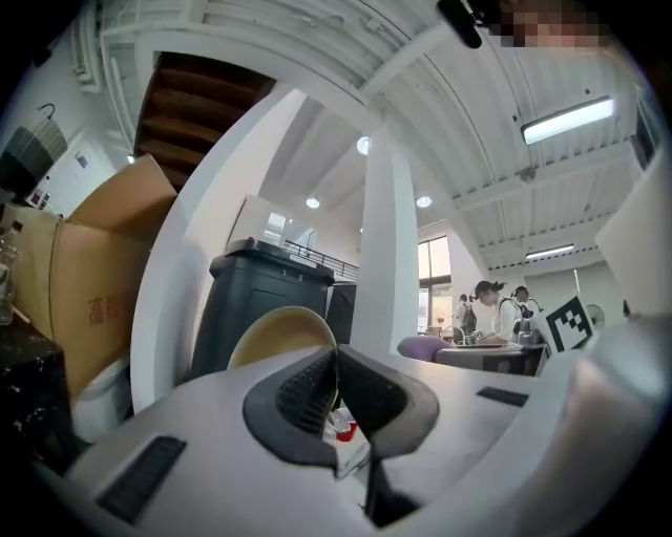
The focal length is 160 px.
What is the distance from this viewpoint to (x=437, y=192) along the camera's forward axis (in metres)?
1.633

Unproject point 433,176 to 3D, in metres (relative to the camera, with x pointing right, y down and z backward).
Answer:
(1.138, -1.061, -1.507)

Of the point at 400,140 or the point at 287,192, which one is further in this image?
the point at 287,192

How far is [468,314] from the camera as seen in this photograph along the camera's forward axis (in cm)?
348.5

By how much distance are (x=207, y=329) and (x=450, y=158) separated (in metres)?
2.531

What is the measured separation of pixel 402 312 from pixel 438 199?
1.883m

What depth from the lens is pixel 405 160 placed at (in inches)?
38.26

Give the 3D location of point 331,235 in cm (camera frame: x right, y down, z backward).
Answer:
(-11.5, -138.6, -651.0)

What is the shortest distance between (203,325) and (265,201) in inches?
59.34

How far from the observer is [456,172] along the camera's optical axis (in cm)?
152.6

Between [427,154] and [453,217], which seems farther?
[453,217]

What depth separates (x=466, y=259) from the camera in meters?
4.089

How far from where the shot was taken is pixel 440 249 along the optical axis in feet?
17.040

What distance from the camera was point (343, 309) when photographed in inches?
38.33

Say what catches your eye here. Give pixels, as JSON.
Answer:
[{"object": "bowl", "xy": [275, 337]}]

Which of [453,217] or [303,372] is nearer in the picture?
[303,372]

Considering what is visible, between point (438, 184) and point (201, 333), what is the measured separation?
243.5 centimetres

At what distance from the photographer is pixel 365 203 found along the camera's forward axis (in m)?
0.947
